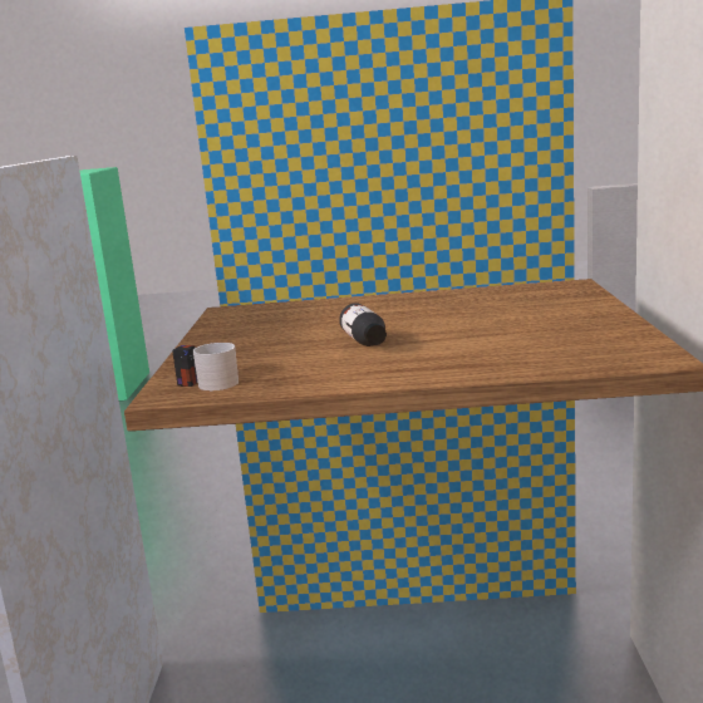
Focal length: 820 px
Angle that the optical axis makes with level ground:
16°
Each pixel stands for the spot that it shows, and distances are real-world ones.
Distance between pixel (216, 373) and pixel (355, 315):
24.9 cm
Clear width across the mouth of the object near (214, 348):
5.2 cm
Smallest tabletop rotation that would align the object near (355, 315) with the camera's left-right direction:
74°
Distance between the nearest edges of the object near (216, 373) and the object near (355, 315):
19.2 cm
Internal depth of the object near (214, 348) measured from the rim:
4.7 cm
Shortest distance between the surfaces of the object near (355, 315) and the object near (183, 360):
23.6 cm
